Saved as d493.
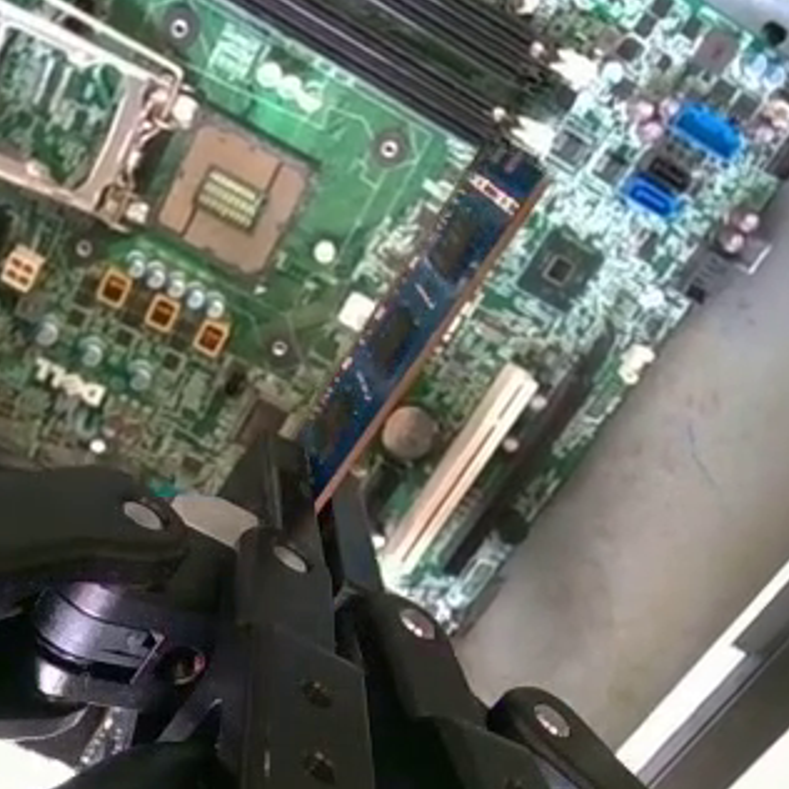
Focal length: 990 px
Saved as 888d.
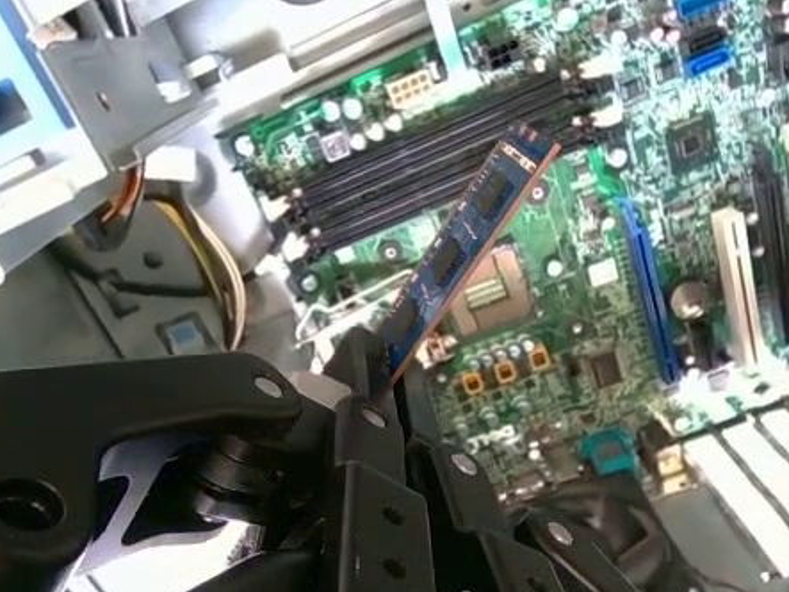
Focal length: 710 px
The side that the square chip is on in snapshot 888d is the right.
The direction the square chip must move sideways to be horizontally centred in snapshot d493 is right.
